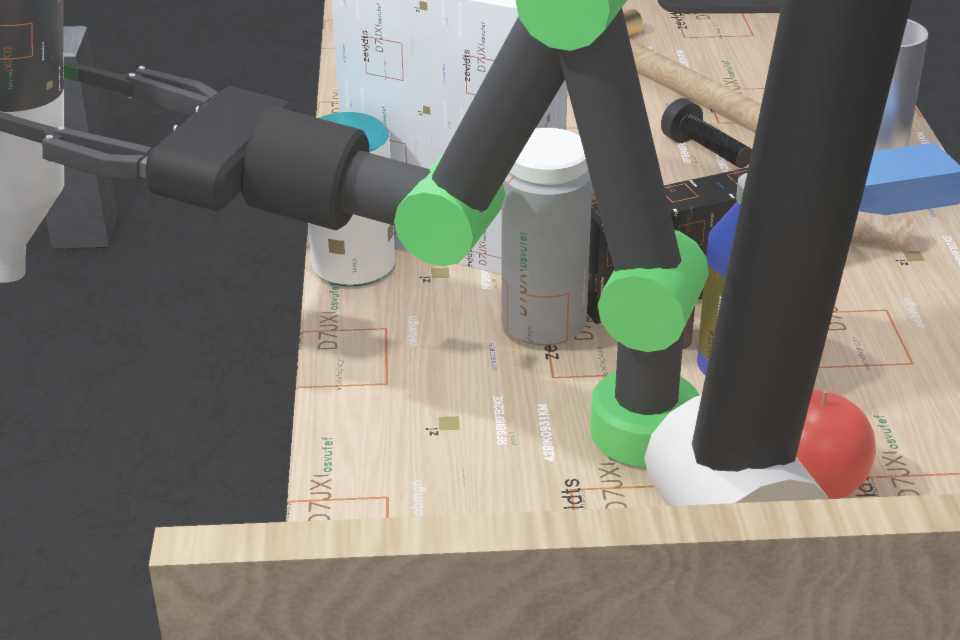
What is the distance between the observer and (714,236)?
3.376ft

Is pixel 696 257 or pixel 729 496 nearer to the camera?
pixel 729 496

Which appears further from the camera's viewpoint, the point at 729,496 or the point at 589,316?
the point at 589,316

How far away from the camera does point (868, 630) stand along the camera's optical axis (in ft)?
1.892

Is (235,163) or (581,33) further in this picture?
(235,163)

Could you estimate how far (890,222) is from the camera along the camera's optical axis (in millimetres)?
1205

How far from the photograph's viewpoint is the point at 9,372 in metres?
2.219

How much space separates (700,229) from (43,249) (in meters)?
1.636

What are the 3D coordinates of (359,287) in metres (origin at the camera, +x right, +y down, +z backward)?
(-0.094, -0.025, -1.178)

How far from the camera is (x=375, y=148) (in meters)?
1.116

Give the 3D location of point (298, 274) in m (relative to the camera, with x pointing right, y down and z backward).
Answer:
(-0.292, -0.073, -2.430)

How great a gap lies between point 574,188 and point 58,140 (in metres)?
0.346

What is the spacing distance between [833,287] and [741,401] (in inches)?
2.68

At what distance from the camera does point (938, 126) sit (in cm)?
283.1

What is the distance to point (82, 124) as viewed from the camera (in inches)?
93.15

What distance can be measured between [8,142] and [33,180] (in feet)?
0.121

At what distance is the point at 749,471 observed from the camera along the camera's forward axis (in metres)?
0.702
